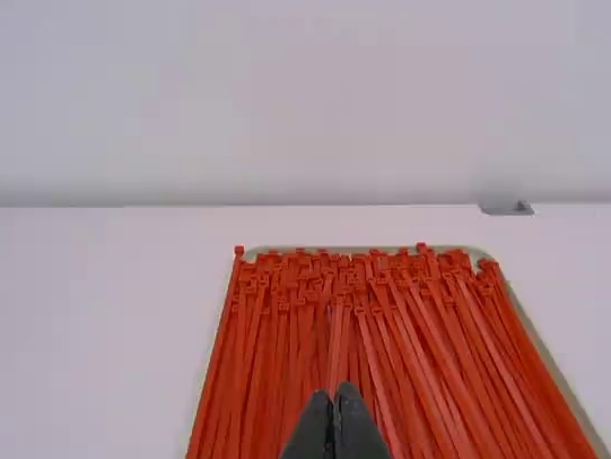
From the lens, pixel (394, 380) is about 0.310 m away.
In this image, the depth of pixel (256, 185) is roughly 0.583 m.
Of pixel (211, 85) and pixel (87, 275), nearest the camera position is pixel (87, 275).
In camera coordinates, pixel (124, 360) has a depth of 0.346 m.
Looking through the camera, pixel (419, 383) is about 0.302 m away.
